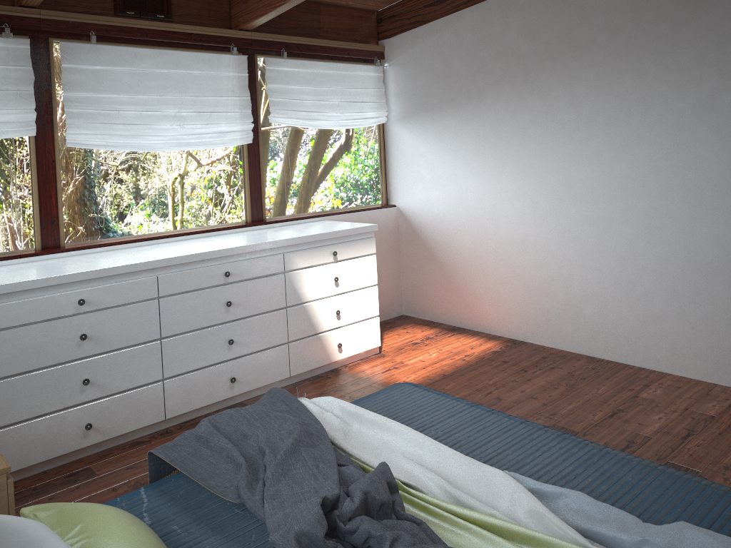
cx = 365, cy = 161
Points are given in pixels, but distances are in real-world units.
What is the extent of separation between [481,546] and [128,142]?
296 centimetres

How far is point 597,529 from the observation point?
1.63 metres

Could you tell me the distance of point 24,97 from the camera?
334 centimetres

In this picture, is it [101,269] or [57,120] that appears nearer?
[101,269]

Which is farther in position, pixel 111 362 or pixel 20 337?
pixel 111 362

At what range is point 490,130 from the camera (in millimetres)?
4464

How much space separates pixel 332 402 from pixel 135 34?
254 cm

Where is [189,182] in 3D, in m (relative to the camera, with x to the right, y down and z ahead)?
(-1.15, 0.14, 4.08)

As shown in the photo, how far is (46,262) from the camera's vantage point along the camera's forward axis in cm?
325

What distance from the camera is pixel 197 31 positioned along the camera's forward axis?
4068mm

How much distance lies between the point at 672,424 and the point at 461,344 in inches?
62.5

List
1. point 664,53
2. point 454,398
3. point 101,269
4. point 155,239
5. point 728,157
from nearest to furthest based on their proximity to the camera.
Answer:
point 454,398, point 101,269, point 728,157, point 664,53, point 155,239

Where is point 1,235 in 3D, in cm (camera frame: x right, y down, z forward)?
(-195, 40, 334)

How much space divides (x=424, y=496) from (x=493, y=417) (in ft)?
2.51

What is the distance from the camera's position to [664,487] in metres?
1.90

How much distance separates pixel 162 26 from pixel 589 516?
3.42 metres

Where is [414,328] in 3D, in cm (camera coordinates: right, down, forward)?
(38, 129, 479)

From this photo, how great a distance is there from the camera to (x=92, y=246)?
140 inches

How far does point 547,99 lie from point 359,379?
7.08 ft

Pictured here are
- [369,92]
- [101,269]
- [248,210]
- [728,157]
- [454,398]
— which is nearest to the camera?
[454,398]

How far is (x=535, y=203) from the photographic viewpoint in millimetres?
4224

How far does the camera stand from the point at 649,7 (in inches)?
142

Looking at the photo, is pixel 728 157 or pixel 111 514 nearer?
pixel 111 514
